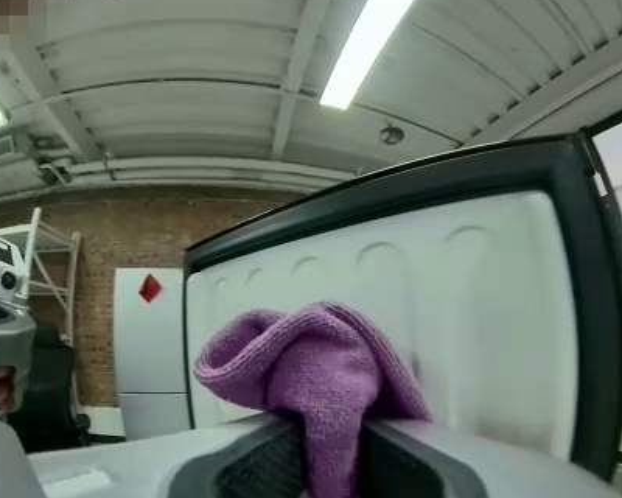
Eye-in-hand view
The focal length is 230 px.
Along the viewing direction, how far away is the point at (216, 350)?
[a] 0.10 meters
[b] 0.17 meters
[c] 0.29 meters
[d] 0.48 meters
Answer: [a] 0.10 meters
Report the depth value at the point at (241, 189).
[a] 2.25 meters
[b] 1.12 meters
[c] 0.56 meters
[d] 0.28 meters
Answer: [a] 2.25 meters
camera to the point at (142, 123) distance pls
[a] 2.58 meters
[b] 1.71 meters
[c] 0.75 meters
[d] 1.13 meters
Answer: [b] 1.71 meters
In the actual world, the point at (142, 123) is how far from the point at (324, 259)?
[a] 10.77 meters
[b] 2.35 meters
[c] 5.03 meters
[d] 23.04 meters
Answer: [b] 2.35 meters
